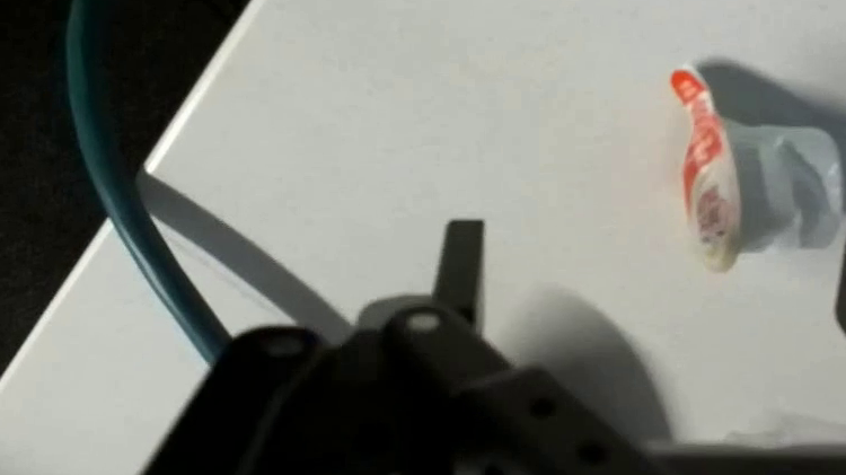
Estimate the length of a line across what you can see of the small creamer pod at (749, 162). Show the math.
Physical span ≈ 3.4 cm
Edges: (682, 170), (839, 153)
Span in the image = √((839 − 682)² + (170 − 153)²) = 158 px
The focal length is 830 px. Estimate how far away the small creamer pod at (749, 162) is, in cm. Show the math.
Depth = focal length × physical span / span in the image = 830 × 3.4 / 158 = 17.9 cm
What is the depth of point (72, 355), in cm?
23.5
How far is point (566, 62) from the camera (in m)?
0.195
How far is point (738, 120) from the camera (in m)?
0.196
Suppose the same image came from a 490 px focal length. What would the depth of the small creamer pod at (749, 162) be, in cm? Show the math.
Depth = focal length × physical span / span in the image = 490 × 3.4 / 158 = 10.5 cm
